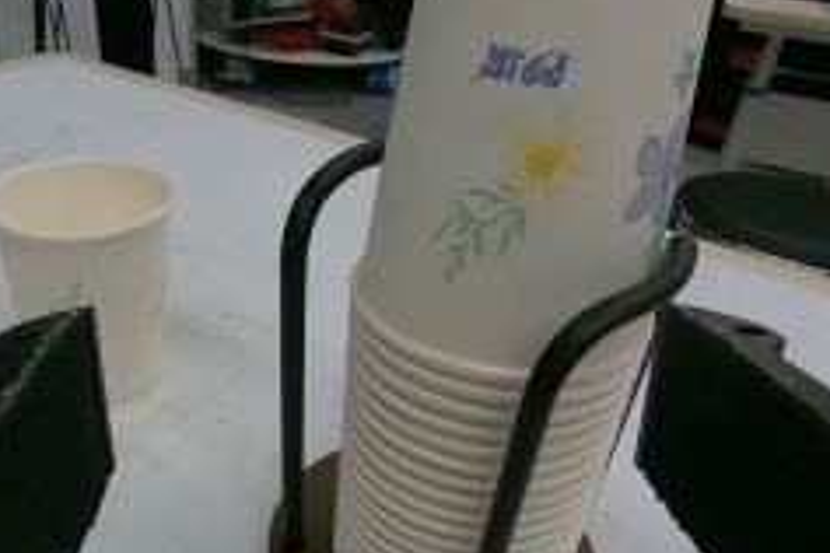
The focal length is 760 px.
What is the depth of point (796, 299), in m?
0.419
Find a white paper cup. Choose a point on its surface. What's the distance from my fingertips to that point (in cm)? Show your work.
Where the fingertips would meet: pixel (374, 439), depth ≈ 11.2 cm
White paper cup: pixel (75, 211), depth ≈ 31.7 cm
Ahead = object depth - fingertip depth = 31.7 - 11.2 = 20.5 cm
Right of the fingertips ≈ -10.8 cm
Down from the fingertips ≈ -8.3 cm
Total distance = √(ahead² + right² + down²) = √(20.5² + (-10.8)² + (-8.3)²) = 24.6 cm
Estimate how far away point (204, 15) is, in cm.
289.5
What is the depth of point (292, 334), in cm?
19.5
